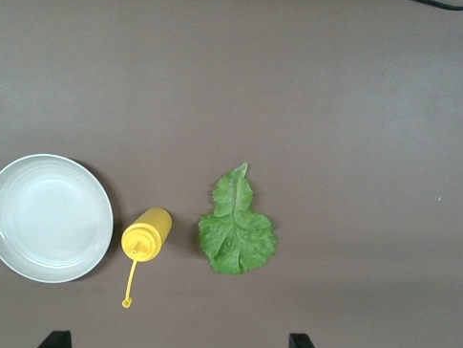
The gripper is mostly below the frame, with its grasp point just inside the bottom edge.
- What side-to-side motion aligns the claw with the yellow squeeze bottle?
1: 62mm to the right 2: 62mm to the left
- 2
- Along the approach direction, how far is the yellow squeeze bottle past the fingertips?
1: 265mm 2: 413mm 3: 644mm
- 1
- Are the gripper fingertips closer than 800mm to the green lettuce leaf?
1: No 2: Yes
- 2
